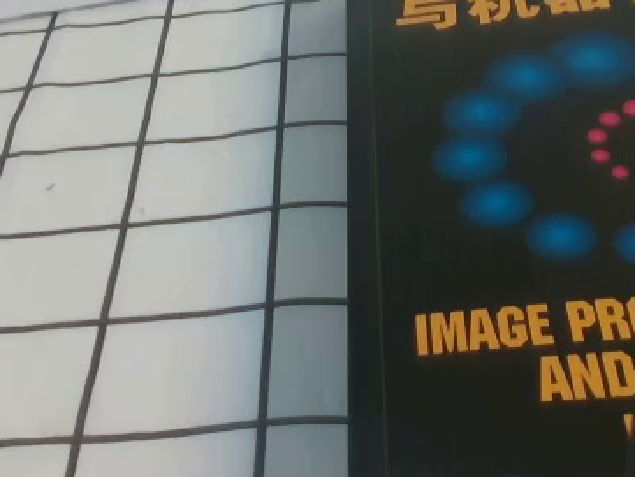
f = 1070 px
**Question:** distance from camera to the black textbook at (581, 210)? Give it in centimeters. Format: JSON
**Answer:** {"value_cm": 26.1}

**Question:** Of the surface at (183, 168) and the surface at (264, 462), which one is farther from the camera? Format: JSON
**Answer:** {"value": "surface at (183, 168)"}

